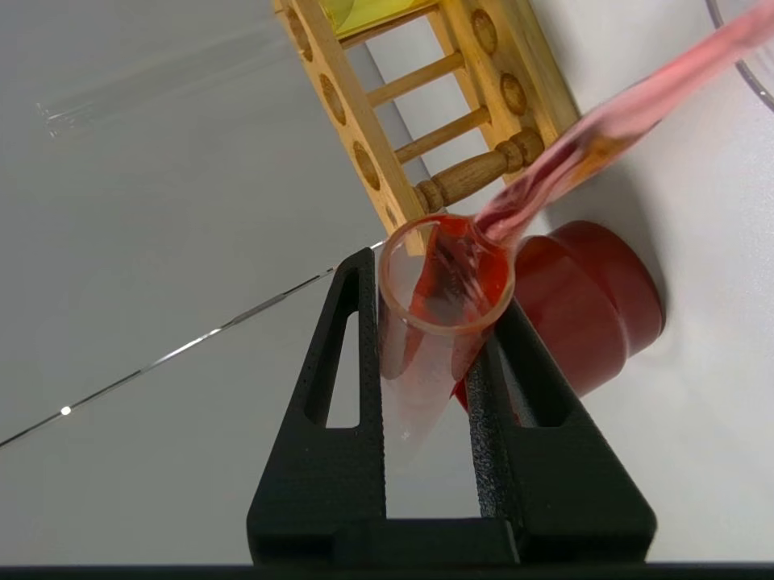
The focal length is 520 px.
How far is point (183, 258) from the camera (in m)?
0.405
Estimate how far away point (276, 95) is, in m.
0.406
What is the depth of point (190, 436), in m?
0.418
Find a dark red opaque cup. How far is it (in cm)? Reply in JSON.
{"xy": [588, 299], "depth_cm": 22.1}
